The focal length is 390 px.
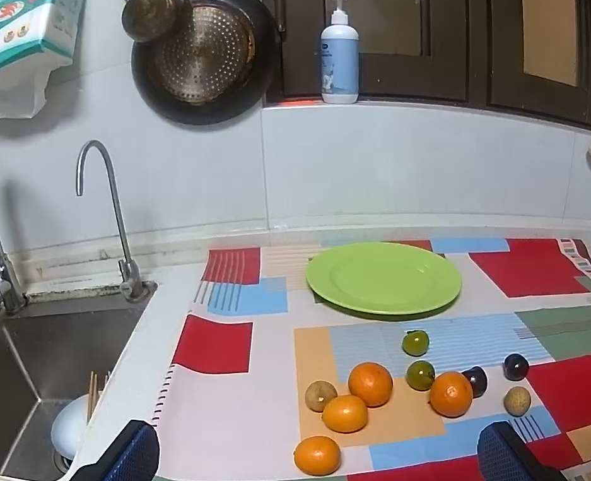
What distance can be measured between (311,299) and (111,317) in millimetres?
320

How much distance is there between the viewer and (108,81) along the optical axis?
55.0cm

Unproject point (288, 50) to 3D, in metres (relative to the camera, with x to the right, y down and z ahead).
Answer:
(-0.016, -0.331, 0.613)

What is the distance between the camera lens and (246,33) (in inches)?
19.66

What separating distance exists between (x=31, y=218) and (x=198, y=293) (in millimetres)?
414

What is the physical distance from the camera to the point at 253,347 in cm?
42.0

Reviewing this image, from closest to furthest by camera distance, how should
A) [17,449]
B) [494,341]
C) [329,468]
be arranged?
[329,468] < [494,341] < [17,449]

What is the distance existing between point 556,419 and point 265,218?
0.519 meters

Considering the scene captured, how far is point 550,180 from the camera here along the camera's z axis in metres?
0.633

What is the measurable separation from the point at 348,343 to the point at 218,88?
1.304 ft

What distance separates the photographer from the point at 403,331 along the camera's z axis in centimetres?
43.3

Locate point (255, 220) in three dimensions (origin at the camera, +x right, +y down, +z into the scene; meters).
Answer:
(-0.067, -0.034, 0.654)

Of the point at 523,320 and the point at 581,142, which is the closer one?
the point at 523,320

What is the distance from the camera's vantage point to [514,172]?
62.8cm

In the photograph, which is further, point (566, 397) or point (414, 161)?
point (414, 161)

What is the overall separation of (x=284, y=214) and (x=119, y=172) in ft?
0.964

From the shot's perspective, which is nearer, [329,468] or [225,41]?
[329,468]

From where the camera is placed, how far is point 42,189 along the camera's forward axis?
0.607 meters

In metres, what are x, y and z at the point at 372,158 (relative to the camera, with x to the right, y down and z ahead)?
(0.123, -0.138, 0.620)

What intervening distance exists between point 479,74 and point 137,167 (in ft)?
2.063

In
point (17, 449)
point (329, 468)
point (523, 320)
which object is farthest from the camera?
point (17, 449)

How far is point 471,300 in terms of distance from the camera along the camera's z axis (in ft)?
1.605

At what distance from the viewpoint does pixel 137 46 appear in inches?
19.89
